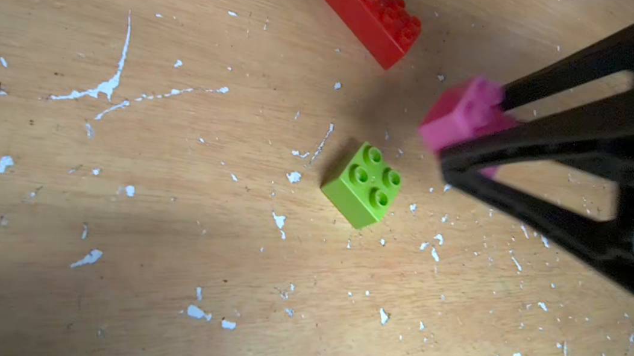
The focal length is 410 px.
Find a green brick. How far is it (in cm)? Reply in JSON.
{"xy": [363, 190], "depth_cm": 21.5}
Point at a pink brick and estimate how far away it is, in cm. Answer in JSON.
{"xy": [467, 115], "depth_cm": 15.8}
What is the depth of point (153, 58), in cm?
19.9
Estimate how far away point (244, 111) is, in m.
0.217
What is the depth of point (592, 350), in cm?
30.9
